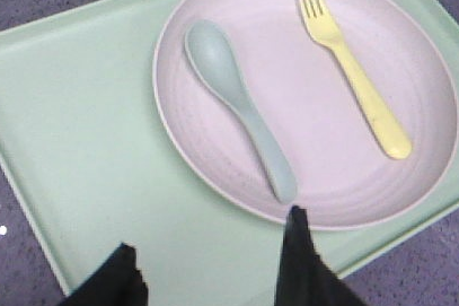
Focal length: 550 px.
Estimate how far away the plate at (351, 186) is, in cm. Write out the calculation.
Physical size: about 22.9 cm
Edges: (154, 68), (458, 124)
Apparent size = sqrt((458 - 154)^2 + (124 - 68)^2) = 309 px
Depth = focal length * physical size / apparent size = 550 * 22.9 / 309 = 40.8 cm
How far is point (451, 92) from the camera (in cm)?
42.5
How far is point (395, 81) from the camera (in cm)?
45.1
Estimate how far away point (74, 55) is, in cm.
40.9
